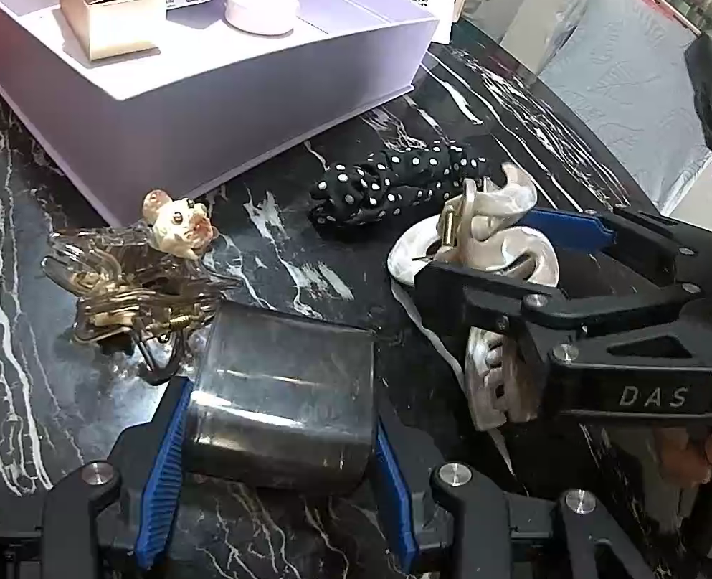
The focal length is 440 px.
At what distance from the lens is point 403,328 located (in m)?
0.166

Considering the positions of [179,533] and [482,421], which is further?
[482,421]

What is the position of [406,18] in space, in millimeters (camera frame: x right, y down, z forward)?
(40, -172, 244)

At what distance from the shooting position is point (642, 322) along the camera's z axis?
120 millimetres

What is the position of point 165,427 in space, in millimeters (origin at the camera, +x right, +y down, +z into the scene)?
(-40, 31, 86)

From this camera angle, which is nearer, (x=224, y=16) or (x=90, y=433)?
(x=90, y=433)

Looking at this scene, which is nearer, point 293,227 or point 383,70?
point 293,227

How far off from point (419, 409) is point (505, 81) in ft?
1.127

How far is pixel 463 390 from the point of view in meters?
0.161

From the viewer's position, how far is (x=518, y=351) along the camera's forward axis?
138 millimetres

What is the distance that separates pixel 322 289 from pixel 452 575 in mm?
117

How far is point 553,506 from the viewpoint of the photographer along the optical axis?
0.075 meters

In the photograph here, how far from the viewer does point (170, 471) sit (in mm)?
81

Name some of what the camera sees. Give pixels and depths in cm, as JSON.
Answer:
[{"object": "open lilac box", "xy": [201, 77], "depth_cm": 11.8}, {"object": "gold box", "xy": [112, 13], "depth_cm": 16.3}, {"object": "pink round tin", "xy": [261, 8], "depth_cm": 23.3}, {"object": "smoky translucent block", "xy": [285, 401], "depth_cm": 9.7}]

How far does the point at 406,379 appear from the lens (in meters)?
0.155

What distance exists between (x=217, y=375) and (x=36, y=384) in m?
0.063

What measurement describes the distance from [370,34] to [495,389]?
0.529 feet

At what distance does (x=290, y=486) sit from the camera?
99 mm
